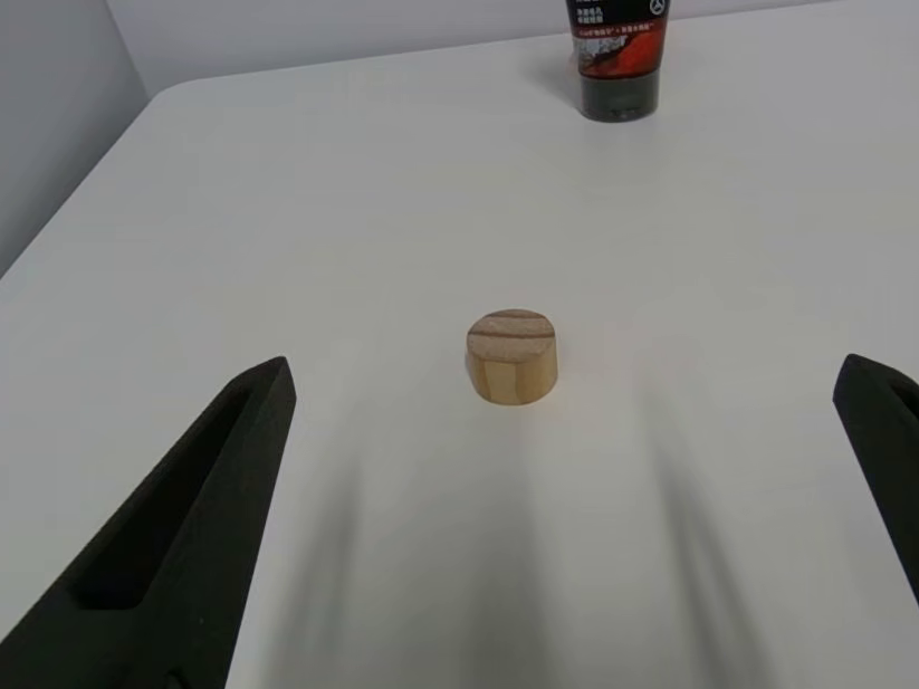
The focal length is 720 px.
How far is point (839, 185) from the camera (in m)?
0.355
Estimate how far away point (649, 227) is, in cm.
34.3
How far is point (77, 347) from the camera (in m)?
0.317
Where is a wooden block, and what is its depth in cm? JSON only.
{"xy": [511, 342], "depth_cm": 25.5}
